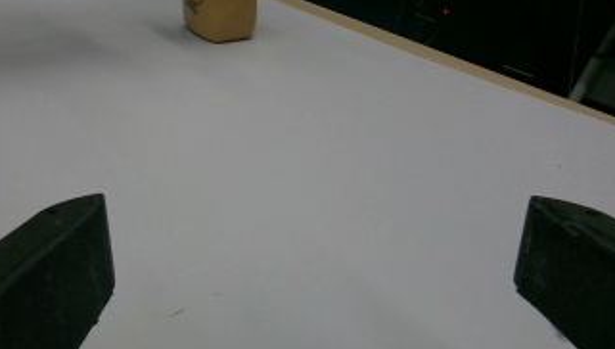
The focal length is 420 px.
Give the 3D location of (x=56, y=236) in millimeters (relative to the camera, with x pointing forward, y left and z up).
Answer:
(68, 43, -11)

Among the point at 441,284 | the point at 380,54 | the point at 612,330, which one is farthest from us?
the point at 380,54

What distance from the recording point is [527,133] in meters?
0.35

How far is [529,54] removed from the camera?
1669mm

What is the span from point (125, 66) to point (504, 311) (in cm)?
33.9

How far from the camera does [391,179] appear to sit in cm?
27.2

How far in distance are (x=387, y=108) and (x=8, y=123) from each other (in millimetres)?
283

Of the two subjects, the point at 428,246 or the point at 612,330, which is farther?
the point at 428,246

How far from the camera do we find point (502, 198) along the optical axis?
27.1 centimetres

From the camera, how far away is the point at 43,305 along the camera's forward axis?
6.2 centimetres

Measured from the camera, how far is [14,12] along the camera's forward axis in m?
0.43

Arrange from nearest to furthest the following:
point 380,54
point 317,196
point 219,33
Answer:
point 317,196 → point 219,33 → point 380,54

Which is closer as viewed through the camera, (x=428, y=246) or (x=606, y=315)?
(x=606, y=315)

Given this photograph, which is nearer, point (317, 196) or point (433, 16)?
point (317, 196)

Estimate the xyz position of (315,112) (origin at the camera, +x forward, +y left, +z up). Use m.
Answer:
(0.333, -0.005, 0.049)

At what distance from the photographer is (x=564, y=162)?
12.50 inches

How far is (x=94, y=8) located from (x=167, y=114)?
27.2cm

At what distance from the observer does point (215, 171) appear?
0.25 m

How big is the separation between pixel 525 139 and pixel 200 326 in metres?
0.29

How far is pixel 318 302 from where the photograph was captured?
18.6 cm

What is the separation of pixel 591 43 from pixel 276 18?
1494mm

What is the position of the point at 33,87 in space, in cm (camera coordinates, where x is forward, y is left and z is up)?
(30.8, 21.3, 6.8)

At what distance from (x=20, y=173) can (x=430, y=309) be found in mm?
231
